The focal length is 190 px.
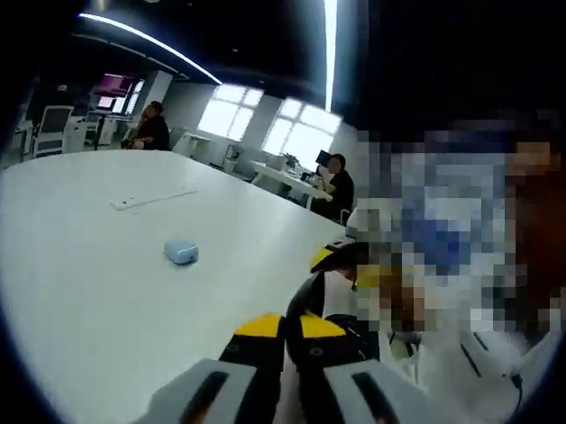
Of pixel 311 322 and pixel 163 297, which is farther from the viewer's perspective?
pixel 163 297

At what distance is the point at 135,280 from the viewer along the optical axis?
0.568 feet

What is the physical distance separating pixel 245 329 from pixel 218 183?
0.71 m

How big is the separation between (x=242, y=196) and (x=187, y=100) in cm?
552.6

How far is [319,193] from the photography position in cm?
221.5

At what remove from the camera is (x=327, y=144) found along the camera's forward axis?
13.744ft

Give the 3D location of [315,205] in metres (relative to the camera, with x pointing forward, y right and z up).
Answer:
(2.465, 0.429, 0.084)

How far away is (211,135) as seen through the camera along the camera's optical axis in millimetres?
4404

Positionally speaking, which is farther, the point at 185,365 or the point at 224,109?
the point at 224,109

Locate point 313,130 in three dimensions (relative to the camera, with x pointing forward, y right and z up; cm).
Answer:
(416.4, 69.5, 194.4)

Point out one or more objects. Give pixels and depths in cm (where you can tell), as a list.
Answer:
- pale blue earbud case [182, 252]: 24.6 cm
- white table [95, 294]

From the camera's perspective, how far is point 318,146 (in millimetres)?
4218

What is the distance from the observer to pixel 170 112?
4391 mm

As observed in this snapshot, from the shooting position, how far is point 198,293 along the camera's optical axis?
21.0cm

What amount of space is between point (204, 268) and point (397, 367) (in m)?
0.34

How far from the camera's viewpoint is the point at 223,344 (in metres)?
0.16

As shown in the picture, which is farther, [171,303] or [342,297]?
[342,297]

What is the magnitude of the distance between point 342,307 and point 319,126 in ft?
14.73
